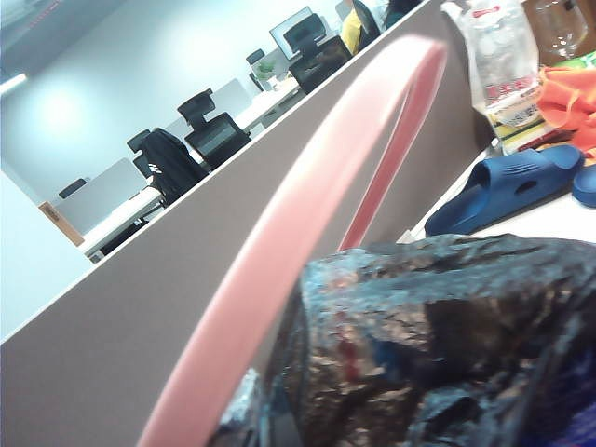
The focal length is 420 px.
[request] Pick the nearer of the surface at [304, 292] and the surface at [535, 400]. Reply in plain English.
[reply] Of the surface at [535, 400] and the surface at [304, 292], the one nearer the lens is the surface at [535, 400].
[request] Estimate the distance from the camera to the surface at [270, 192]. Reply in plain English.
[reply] The distance from the camera to the surface at [270, 192] is 25.5 inches.
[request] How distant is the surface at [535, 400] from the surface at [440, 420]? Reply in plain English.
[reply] The actual distance between the surface at [440, 420] and the surface at [535, 400] is close to 1.5 inches.
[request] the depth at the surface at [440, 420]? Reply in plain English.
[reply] The range from the camera to the surface at [440, 420] is 7.2 inches.
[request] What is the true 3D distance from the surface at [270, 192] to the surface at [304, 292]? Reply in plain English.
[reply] The real-world distance between the surface at [270, 192] and the surface at [304, 292] is approximately 16.7 inches.
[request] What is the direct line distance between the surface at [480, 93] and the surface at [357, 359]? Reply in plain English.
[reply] The distance of the surface at [480, 93] from the surface at [357, 359] is about 30.1 inches.
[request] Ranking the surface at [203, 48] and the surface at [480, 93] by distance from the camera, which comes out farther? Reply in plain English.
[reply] Comparing the surface at [203, 48] with the surface at [480, 93], the object at greater depth is the surface at [203, 48].
